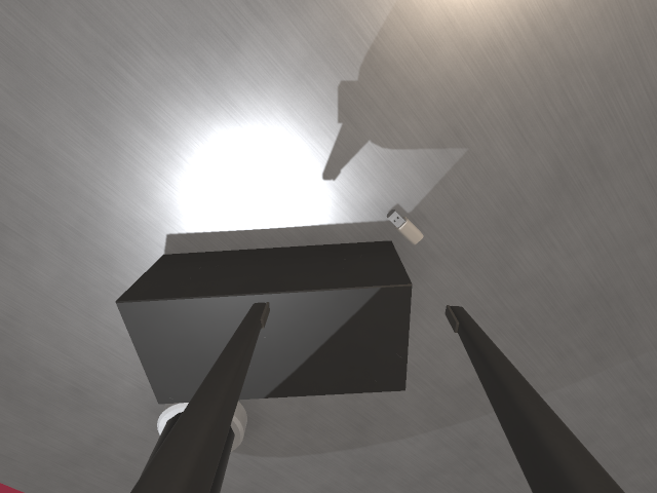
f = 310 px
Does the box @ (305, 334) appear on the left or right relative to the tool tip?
The lateral correction needed for the box @ (305, 334) is to the left.
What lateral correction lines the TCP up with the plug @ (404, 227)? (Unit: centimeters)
To be in line with the plug @ (404, 227), the fingertips should slide 4.2 cm to the right.
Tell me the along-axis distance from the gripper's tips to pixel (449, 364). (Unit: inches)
Along where the gripper points, the separation between its tips and pixel (449, 364) is 4.8 in.
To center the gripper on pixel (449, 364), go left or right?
Relative to my fingers, pixel (449, 364) is on my right.
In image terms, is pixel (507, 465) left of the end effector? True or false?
false
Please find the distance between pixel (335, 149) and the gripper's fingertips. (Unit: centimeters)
Pixel (335, 149) sits 12.7 cm from the gripper's fingertips.
